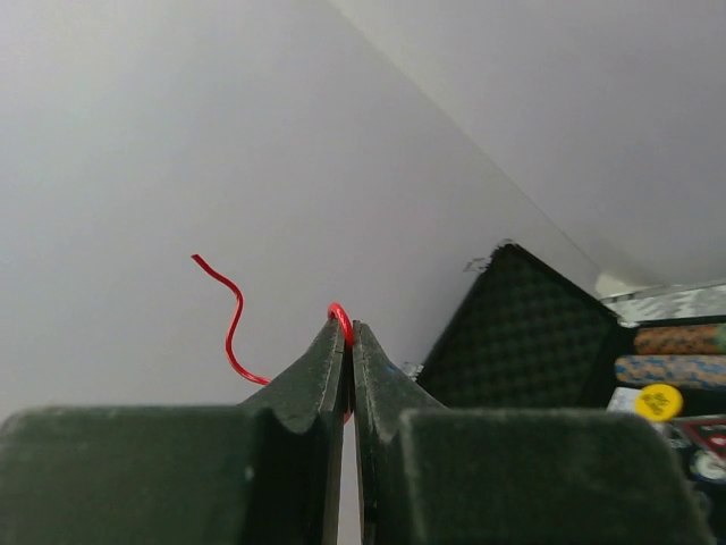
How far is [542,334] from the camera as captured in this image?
605 mm

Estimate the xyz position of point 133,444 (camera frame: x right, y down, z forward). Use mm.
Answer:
(-16, 12, 32)

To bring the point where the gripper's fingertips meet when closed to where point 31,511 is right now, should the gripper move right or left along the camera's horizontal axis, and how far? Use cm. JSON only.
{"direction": "left", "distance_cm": 2.0}

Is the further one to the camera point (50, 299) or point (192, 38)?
point (192, 38)

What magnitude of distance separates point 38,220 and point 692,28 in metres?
0.693

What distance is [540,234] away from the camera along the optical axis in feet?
2.430

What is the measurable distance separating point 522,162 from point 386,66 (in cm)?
26.1

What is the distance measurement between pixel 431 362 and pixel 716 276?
44.0cm

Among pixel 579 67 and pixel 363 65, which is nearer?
pixel 579 67

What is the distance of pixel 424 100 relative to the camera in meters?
0.698

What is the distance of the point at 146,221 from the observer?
1.646ft

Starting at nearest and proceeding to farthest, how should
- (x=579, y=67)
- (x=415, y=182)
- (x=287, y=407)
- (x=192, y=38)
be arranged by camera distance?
(x=287, y=407), (x=579, y=67), (x=192, y=38), (x=415, y=182)

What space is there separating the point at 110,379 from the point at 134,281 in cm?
10.6

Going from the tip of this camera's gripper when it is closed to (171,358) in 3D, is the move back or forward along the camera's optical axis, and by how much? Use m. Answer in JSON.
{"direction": "forward", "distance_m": 0.335}

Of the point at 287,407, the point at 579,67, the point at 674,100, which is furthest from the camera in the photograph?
the point at 579,67

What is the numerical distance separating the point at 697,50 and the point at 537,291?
0.319 m

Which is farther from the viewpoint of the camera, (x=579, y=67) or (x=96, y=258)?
(x=579, y=67)

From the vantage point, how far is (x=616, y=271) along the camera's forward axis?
758 mm

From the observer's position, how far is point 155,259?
0.497 meters

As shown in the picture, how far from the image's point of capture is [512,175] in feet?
2.420

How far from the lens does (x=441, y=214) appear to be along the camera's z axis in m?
0.669

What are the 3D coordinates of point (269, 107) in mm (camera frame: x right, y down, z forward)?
(-113, -225, 590)

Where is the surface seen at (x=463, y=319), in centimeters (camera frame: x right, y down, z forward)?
(14.5, 5.7, 58.9)

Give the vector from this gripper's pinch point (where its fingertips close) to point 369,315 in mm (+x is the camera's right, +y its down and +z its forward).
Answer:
(20, 30, 412)

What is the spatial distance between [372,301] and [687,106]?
0.427m

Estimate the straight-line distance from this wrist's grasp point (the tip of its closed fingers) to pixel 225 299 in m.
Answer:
0.399

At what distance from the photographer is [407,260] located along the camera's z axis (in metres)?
0.629
